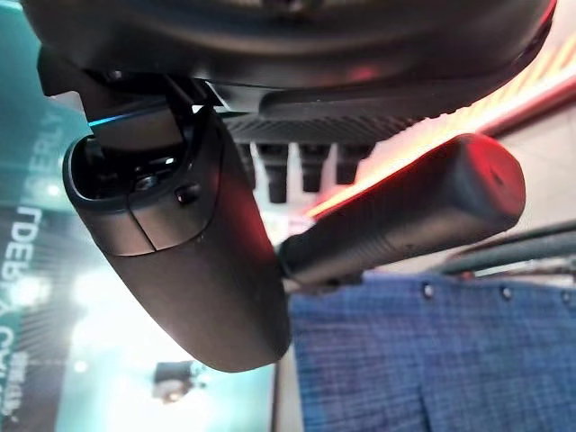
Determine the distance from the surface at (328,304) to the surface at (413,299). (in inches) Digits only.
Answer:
3.5
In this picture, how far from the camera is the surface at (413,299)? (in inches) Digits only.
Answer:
9.5
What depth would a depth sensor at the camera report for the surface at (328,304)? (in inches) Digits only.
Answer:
8.3
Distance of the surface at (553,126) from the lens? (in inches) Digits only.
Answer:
26.3
